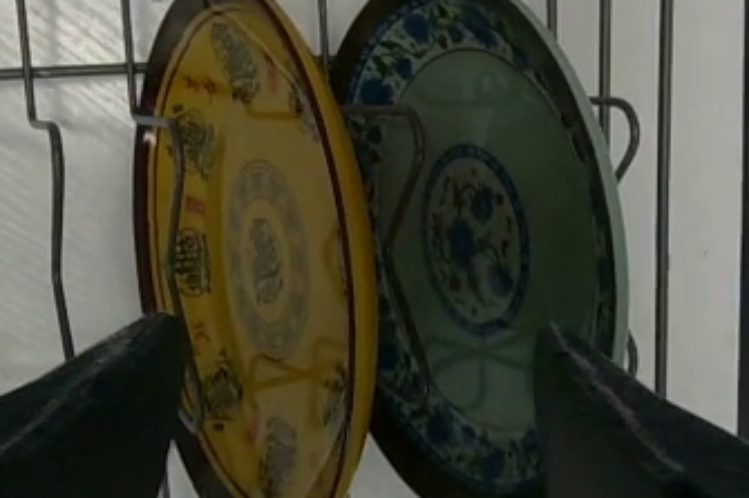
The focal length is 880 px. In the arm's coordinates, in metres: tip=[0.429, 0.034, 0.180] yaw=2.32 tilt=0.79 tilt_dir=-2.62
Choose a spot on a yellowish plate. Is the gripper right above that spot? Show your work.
Yellowish plate: pixel (260, 269)
Spot straight below the gripper: (321, 301)
Gap right in the picture ≈ -0.011 m
Gap up in the picture ≈ 0.003 m
Picture right, in the arm's axes = (cos(yaw), sin(yaw)) = (cos(2.32), sin(2.32)) = (-0.681, 0.732)
Picture up, in the arm's axes = (-sin(yaw), cos(yaw)) = (-0.732, -0.681)
Move = gap right × picture right + gap up × picture up = -0.011 × (-0.681, 0.732) + 0.003 × (-0.732, -0.681) = (0.005, -0.010) m
Goal = tip + move = (0.429, 0.034) + (0.005, -0.010) = (0.434, 0.024) m
Distance to move = √(0.005² + (-0.010)²) = 0.011 m
Lined up (within 0.02 m)? 0.011 < 0.02, so yes
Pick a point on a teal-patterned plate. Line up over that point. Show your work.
Teal-patterned plate: pixel (497, 246)
Spot straight below the gripper: (321, 301)
Gap right in the picture ≈ 0.044 m
Gap up in the picture ≈ 0.009 m
Picture right, in the arm's axes = (cos(yaw), sin(yaw)) = (cos(2.32), sin(2.32)) = (-0.681, 0.732)
Picture up, in the arm's axes = (-sin(yaw), cos(yaw)) = (-0.732, -0.681)
Move = gap right × picture right + gap up × picture up = 0.044 × (-0.681, 0.732) + 0.009 × (-0.732, -0.681) = (-0.037, 0.026) m
Goal = tip + move = (0.429, 0.034) + (-0.037, 0.026) = (0.392, 0.060) m
Distance to move = √((-0.037)² + 0.026²) = 0.045 m
Lined up to begin with (within 0.02 m)? 0.045 ≥ 0.02, so no
